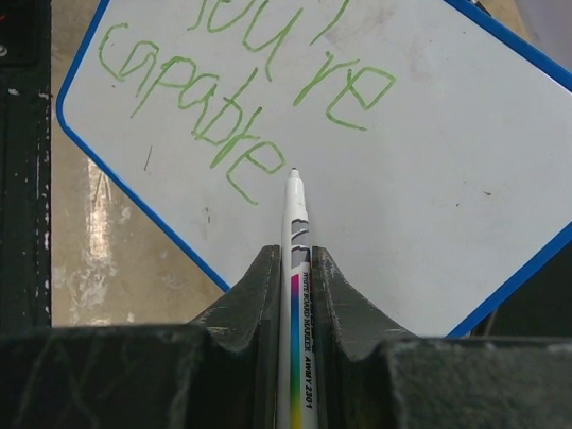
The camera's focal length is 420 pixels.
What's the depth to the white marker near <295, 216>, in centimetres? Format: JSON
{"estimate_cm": 15.5}
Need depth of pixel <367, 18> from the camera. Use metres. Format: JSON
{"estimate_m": 0.215}
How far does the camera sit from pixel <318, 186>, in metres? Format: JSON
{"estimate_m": 0.239}
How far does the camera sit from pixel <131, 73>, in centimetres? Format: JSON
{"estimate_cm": 27.3}
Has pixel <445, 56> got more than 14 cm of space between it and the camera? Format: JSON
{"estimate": true}
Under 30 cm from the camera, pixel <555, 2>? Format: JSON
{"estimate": false}
